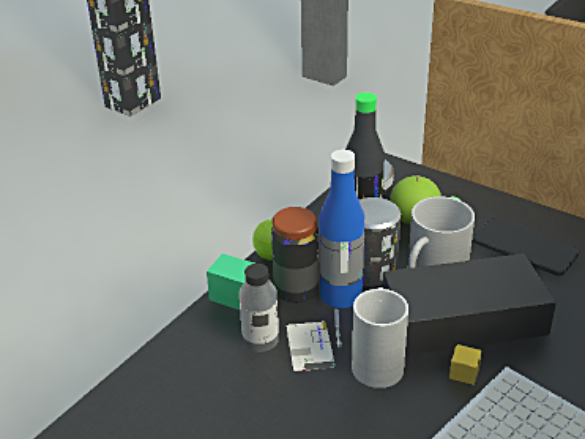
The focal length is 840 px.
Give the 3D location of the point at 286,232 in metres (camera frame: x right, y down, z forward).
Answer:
(-0.009, 0.018, 1.118)

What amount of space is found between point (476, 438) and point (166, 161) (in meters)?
2.073

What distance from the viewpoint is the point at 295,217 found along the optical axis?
44.92 inches

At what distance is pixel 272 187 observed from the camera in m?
2.755

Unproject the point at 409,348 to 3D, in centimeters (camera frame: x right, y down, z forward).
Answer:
(15.1, 16.6, 109.9)

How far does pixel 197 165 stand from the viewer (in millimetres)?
2874

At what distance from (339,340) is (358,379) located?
0.071m

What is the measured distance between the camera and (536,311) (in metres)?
1.100

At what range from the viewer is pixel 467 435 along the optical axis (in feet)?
3.212

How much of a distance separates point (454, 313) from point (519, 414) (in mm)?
148

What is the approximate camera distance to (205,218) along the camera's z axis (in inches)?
103.18

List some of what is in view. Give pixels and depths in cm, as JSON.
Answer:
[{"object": "box", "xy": [472, 302], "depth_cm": 109.9}, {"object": "bottle", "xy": [341, 236], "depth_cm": 110.8}, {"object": "phone", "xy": [529, 243], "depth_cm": 127.6}]

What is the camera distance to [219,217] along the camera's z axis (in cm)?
262.6

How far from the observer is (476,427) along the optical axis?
988 mm
